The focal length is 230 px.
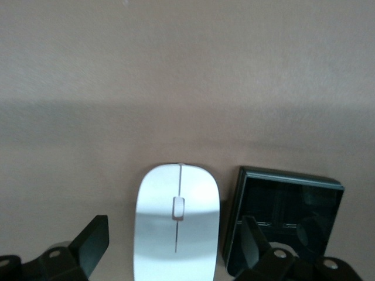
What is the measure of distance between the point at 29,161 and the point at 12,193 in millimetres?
28

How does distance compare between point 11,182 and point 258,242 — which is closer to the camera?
point 258,242

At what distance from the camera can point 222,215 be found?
0.563 ft

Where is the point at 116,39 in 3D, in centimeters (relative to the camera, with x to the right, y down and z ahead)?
(-4.8, -6.8, 14.8)

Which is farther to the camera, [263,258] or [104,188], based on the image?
[104,188]

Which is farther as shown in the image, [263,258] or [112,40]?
[112,40]

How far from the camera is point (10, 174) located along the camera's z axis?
6.34 inches

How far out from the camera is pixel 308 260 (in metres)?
0.17

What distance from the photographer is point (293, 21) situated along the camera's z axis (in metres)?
0.15

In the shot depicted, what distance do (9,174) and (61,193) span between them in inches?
1.52

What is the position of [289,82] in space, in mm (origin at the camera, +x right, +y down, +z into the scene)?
(69, -42, 156)

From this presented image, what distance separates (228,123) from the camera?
6.28 inches

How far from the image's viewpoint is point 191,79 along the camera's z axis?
15.4 centimetres

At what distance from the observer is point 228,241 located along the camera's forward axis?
0.17 metres

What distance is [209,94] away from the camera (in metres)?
0.16

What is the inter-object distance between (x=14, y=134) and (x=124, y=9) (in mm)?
114

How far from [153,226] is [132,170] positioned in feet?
0.14
